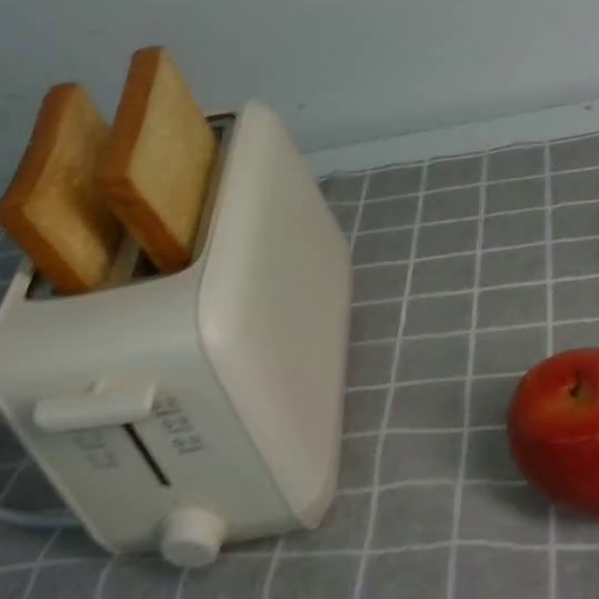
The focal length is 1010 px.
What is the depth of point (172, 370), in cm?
43.8
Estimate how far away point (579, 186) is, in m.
0.708
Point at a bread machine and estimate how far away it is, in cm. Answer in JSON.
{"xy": [166, 378], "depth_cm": 44.0}
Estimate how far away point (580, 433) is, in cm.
45.6
